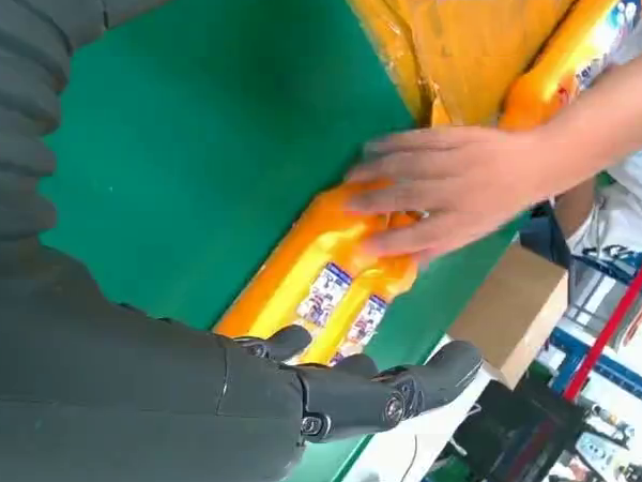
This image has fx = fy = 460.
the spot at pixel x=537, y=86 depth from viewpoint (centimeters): 52.9
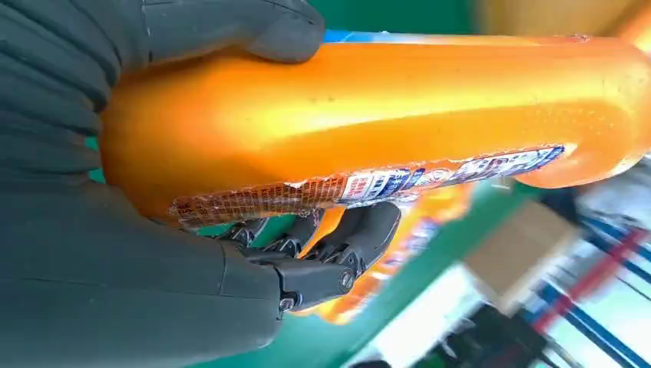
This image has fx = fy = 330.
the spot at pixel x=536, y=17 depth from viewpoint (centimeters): 36.5
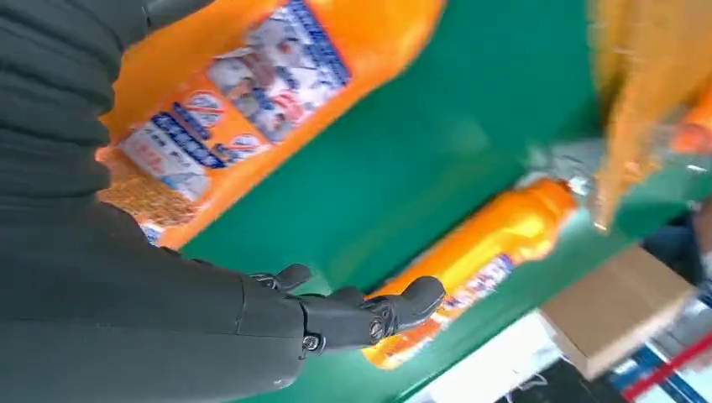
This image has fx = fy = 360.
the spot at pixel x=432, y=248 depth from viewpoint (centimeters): 40.0
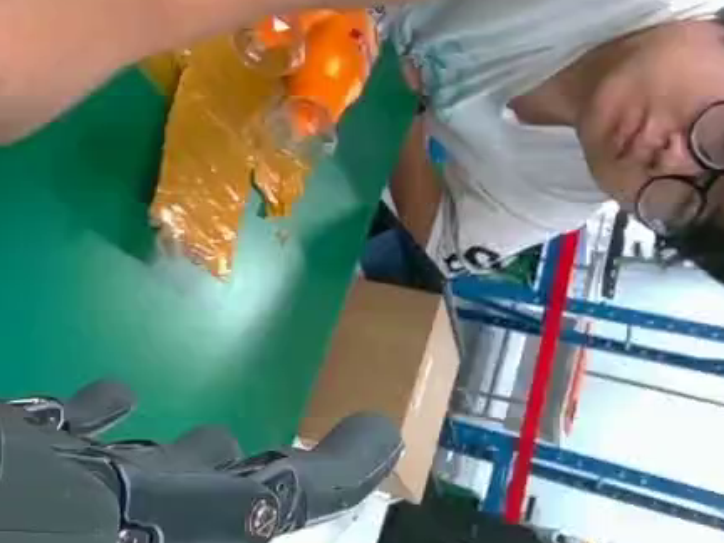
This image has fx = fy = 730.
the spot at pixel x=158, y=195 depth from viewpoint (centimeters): 49.1
